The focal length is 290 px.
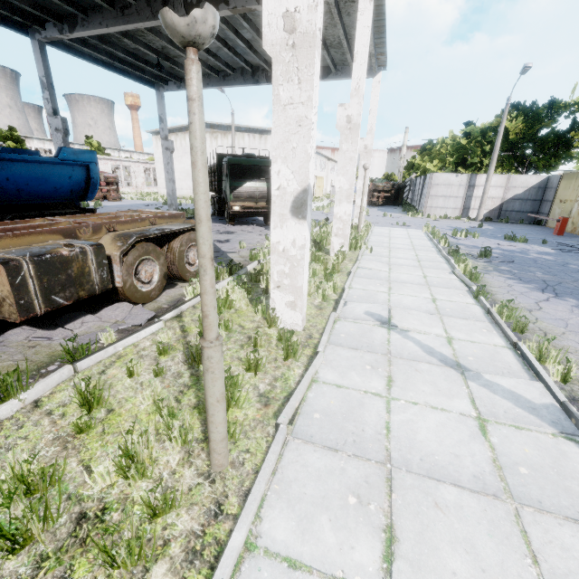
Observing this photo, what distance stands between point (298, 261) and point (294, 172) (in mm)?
1358

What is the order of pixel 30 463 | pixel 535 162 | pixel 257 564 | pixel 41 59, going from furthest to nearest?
pixel 535 162 → pixel 41 59 → pixel 30 463 → pixel 257 564

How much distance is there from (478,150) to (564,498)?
2865cm

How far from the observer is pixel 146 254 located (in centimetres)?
588

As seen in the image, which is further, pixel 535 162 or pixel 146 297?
pixel 535 162

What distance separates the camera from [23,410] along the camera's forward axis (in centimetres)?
324

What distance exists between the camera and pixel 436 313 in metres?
6.12

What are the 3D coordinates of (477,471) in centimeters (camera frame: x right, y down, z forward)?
(176, 171, 271)

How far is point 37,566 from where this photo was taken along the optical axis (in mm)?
1950

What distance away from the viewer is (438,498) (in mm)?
2443

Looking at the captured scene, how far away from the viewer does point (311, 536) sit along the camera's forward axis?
7.13 ft

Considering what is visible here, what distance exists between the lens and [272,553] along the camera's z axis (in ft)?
6.77

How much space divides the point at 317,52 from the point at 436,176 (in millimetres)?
25482

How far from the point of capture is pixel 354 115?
905 cm

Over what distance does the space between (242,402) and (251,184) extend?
14.0 metres

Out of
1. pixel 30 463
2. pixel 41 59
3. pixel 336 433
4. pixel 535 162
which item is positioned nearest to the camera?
pixel 30 463

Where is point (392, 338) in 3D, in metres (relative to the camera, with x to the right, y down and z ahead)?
(1.79, 0.86, 5.04)

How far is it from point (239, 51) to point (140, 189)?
41.2m

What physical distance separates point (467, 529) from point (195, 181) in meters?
3.23

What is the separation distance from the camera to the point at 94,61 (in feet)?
47.0

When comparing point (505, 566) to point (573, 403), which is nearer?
point (505, 566)

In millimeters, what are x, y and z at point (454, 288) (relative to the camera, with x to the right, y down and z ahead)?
(4409, -36, 7730)

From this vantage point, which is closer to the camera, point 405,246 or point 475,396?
point 475,396
